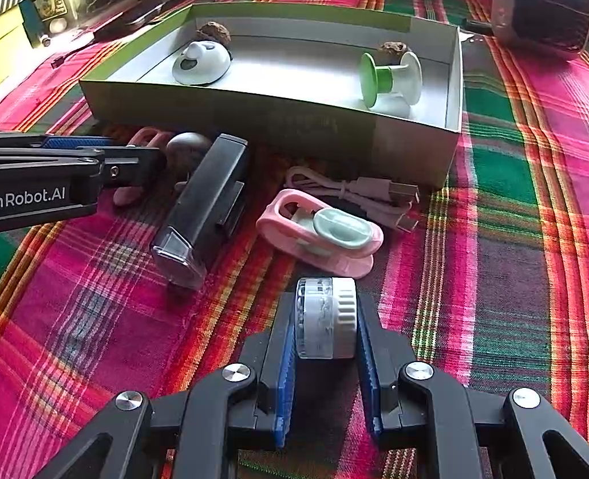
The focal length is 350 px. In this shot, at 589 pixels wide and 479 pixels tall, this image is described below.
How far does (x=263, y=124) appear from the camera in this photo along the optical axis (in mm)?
169

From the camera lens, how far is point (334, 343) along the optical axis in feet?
0.344

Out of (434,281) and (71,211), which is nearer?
(71,211)

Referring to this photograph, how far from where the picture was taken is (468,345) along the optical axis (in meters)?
0.116

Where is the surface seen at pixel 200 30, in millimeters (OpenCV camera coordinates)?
(-79, -166, 241)

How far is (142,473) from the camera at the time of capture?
0.058 metres

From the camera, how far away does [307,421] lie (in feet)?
0.353

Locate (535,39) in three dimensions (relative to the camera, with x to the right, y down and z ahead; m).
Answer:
(0.232, -0.192, 0.241)

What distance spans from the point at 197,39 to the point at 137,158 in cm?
15.3

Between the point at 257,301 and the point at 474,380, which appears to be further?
the point at 257,301

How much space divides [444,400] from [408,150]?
0.372 ft

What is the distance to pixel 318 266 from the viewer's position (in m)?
0.142

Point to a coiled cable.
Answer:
(365,193)

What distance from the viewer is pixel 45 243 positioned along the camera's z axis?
0.161 meters

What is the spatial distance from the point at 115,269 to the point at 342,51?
225 mm

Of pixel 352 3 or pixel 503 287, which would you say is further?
pixel 352 3

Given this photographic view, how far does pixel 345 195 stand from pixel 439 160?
46 mm

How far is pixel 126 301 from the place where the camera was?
0.139 meters
